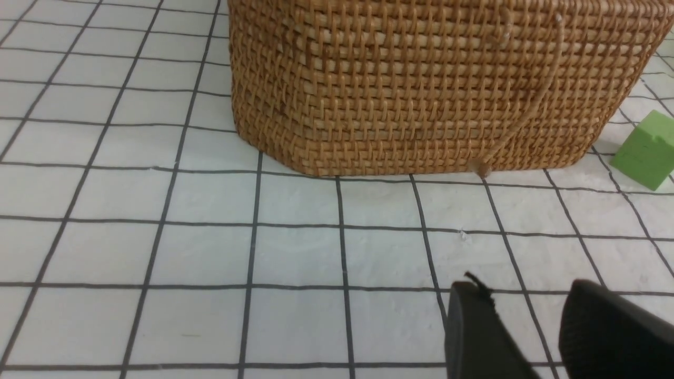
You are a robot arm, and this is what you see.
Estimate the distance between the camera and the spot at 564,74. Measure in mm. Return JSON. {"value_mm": 263}
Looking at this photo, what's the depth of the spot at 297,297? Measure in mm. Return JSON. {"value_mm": 227}
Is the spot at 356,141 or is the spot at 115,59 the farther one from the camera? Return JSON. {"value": "spot at 115,59"}
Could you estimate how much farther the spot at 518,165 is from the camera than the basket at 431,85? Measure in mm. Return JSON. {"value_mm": 60}
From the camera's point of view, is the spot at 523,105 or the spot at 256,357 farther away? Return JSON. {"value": "spot at 523,105"}
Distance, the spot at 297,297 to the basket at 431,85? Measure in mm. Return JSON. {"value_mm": 130}
